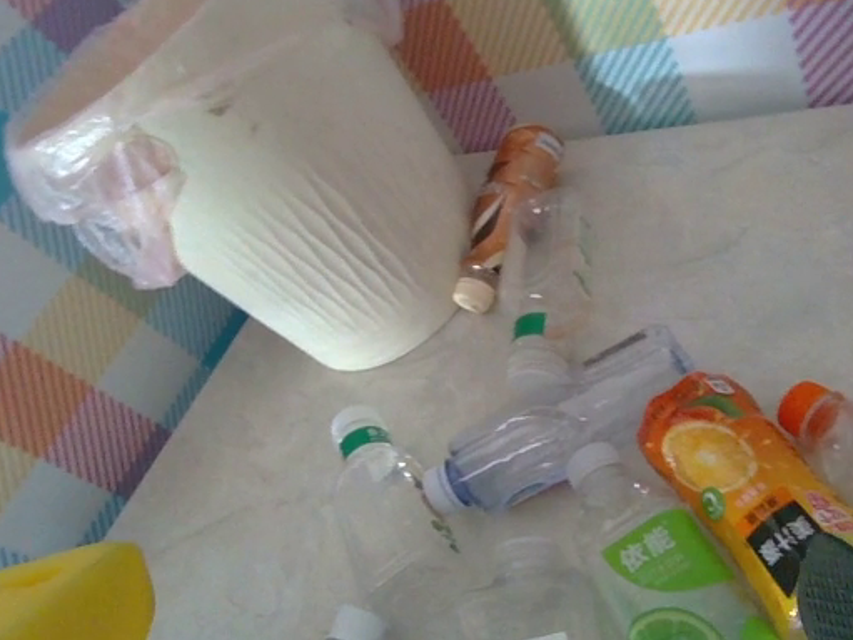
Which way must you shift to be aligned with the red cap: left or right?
Right

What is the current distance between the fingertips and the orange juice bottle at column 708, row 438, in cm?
Roughly 25.6 cm

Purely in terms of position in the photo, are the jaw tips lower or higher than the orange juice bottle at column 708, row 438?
Lower

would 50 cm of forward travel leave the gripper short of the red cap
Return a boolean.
False

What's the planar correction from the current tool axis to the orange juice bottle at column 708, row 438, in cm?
Right: 11.7 cm, down: 11.8 cm

